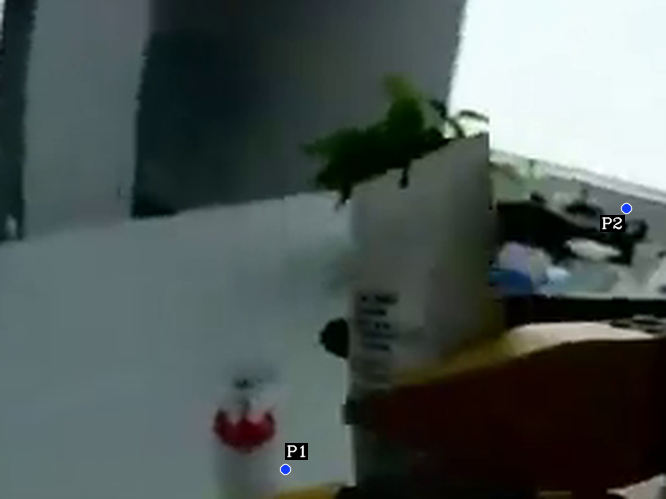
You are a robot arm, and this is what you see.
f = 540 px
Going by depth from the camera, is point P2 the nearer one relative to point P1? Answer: no
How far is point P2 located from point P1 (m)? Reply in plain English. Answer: Straight line: 2.02 metres.
